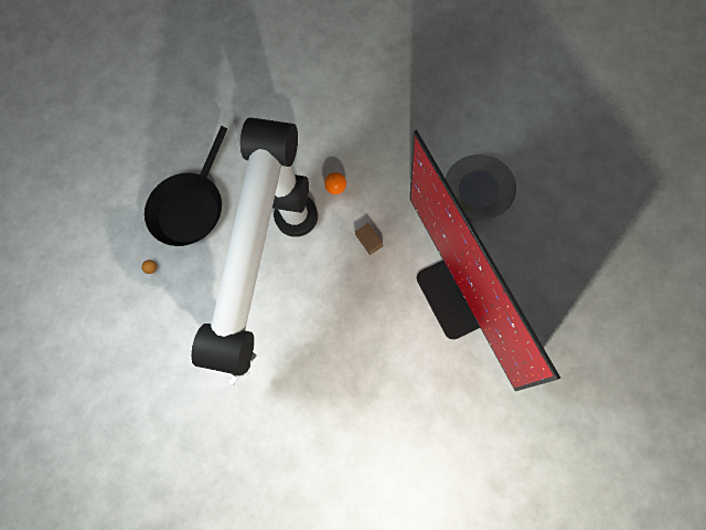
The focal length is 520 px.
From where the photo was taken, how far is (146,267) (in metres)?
1.55

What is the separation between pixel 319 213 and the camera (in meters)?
1.60

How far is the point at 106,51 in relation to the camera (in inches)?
72.46

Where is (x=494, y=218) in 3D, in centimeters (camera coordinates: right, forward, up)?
(42.1, 154.9, 14.0)

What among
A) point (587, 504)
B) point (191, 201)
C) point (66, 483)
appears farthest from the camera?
point (191, 201)

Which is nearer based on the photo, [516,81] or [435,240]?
[435,240]

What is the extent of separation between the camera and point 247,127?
1.19 m

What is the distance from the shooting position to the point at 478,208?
1557 mm

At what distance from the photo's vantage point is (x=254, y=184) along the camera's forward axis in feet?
3.90

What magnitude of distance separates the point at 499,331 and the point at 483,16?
1.14 m

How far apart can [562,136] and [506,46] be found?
36.6 centimetres

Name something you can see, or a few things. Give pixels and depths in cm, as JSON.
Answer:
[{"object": "pan", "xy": [185, 204], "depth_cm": 163.8}, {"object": "monitor", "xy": [471, 279], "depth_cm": 124.9}, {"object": "box", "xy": [368, 239], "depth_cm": 152.3}, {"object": "plate", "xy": [482, 186], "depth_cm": 157.7}]

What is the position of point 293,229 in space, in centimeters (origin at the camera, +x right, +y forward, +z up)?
(-17.5, 155.2, 10.7)

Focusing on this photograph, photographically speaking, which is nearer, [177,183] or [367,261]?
[367,261]

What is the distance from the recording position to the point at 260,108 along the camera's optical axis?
1723 millimetres

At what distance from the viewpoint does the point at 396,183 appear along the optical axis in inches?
63.23

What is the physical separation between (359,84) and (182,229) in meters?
0.73

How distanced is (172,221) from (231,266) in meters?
0.55
